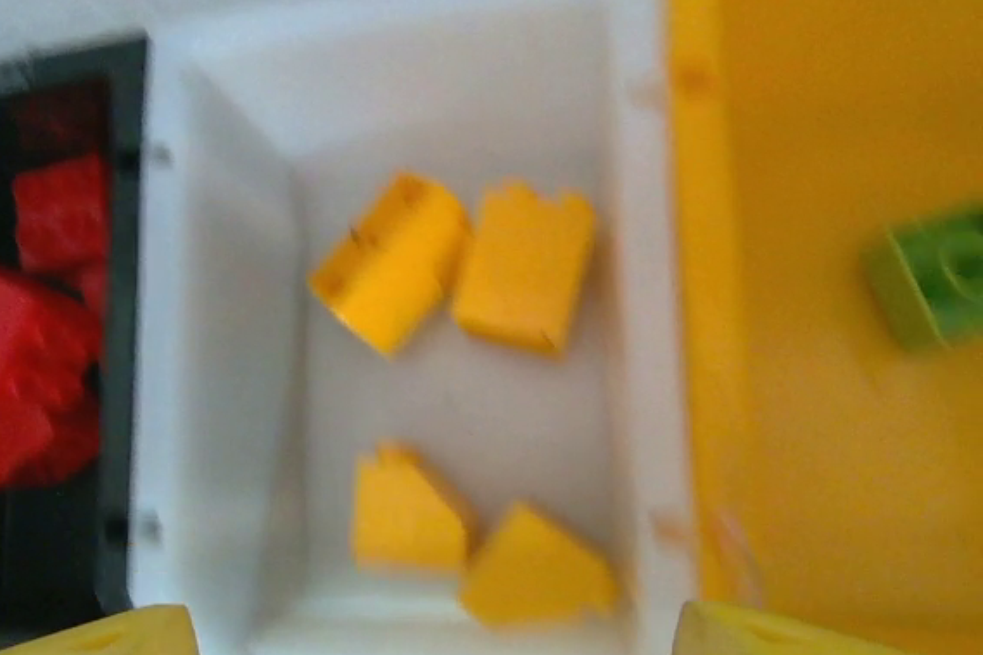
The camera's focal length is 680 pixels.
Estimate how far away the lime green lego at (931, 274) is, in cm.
17.1
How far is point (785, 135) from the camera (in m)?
0.20
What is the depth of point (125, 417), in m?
0.16
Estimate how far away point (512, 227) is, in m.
0.19
